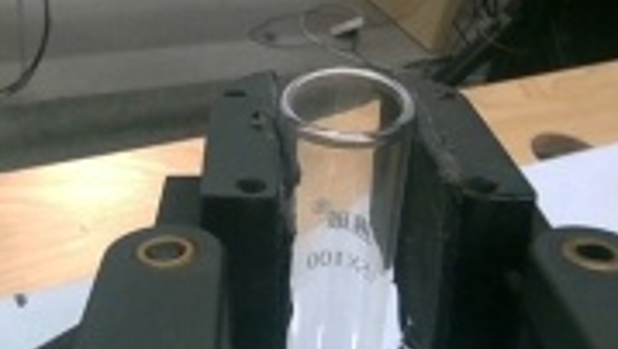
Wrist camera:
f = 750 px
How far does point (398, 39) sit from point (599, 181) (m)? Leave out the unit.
1.65
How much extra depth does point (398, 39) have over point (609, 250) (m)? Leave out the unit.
1.97
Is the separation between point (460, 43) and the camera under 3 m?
yes
